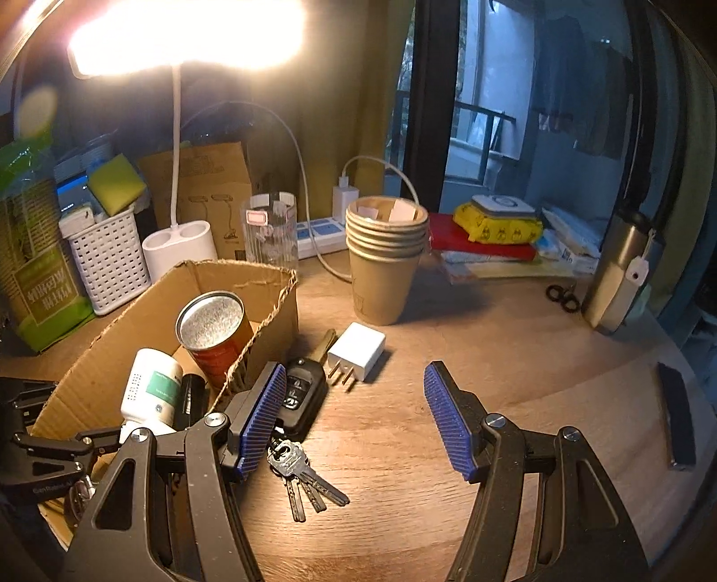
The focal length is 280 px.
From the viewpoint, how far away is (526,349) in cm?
24.8

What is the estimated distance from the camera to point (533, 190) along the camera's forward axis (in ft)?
5.898

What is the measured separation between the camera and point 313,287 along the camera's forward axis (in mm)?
326

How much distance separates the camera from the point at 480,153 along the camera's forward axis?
1891mm

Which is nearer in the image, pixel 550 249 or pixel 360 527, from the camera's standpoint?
pixel 360 527

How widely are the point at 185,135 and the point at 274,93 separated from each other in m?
0.157

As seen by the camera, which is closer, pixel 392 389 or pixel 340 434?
pixel 340 434

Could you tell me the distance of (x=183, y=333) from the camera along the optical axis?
165 millimetres

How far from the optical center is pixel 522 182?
5.852ft

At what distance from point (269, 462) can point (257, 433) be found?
10.4 centimetres

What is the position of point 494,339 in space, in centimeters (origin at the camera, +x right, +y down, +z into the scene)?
(14.9, 4.9, 26.3)

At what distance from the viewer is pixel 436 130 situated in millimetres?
446

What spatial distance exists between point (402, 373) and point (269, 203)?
230mm

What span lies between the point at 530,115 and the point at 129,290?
2193 mm

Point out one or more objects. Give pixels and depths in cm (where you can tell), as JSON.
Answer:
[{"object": "green pack", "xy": [41, 287]}, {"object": "white basket", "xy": [110, 260]}, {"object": "white charger plug", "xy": [356, 352], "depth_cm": 22.1}, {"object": "glass jar", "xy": [271, 231]}, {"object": "steel flask", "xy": [621, 273]}, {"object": "box", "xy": [274, 314], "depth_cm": 18.4}]

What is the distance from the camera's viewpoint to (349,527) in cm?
12.5

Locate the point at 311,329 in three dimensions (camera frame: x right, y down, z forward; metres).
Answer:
(-0.042, 0.037, 0.270)

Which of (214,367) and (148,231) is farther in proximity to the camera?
(148,231)
